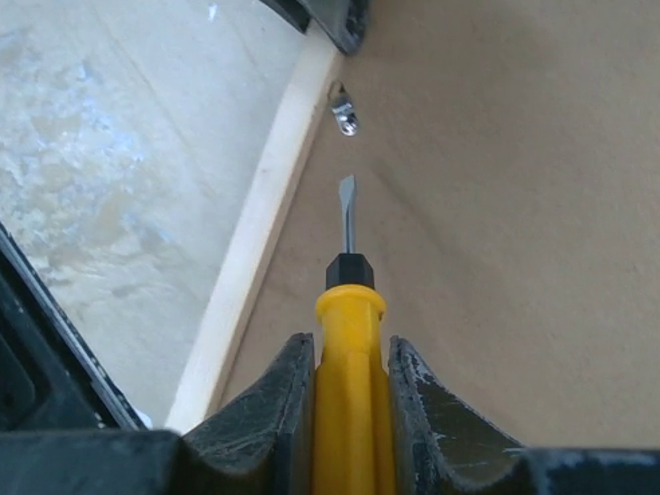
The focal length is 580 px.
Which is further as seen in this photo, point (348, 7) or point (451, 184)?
point (451, 184)

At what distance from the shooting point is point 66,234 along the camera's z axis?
278 millimetres

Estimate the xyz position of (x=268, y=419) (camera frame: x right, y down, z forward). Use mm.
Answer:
(-9, 26, 90)

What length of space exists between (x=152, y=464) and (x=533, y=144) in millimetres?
208

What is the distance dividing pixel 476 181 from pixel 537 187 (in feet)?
0.07

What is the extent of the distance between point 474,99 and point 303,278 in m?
0.10

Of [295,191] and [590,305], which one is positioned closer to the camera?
[590,305]

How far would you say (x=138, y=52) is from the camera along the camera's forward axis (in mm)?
275

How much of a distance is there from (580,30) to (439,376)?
0.14 m

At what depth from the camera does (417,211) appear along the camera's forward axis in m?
0.23

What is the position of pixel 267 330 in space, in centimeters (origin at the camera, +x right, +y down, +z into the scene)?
(-2.6, 3.6, 25.2)

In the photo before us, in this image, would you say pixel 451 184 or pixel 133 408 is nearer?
pixel 451 184

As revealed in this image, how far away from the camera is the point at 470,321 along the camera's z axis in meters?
0.22

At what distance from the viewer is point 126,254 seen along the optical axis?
0.884ft

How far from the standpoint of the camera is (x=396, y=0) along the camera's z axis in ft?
0.79

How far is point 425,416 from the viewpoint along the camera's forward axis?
0.09 metres

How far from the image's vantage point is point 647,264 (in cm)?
20.2

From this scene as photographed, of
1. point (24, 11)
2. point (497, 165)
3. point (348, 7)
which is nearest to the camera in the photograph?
point (348, 7)

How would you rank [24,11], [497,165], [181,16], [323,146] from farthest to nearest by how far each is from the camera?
[24,11] > [181,16] > [323,146] > [497,165]

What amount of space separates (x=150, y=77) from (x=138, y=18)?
1.16 inches

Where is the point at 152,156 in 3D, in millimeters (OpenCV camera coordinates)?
(-80, -41, 269)

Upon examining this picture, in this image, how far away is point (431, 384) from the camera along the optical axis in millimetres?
104
